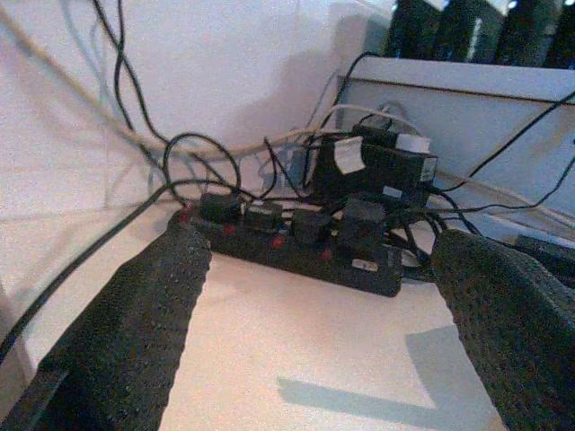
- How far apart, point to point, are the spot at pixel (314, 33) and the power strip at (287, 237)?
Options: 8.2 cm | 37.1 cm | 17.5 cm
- 37.1 cm
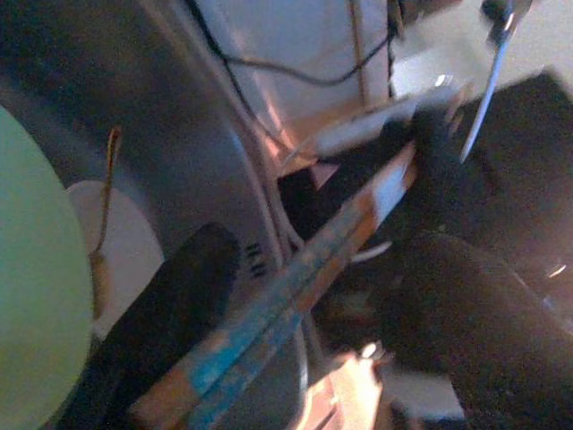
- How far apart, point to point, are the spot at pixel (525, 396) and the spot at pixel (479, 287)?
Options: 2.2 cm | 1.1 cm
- 2.2 cm
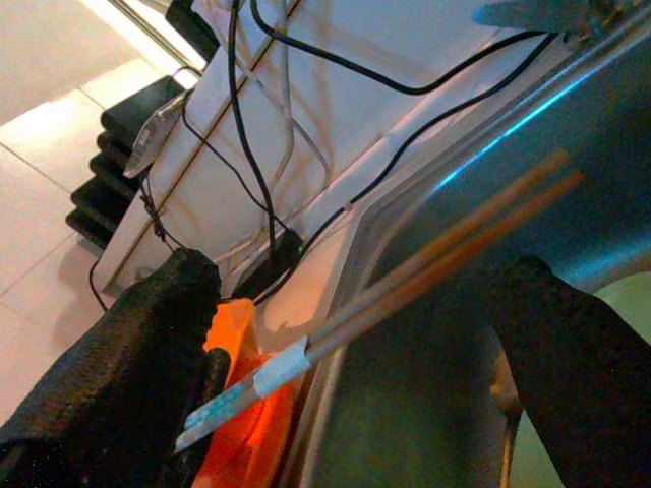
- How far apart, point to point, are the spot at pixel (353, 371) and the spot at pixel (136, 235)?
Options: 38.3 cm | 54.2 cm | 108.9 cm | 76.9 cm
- 54.2 cm
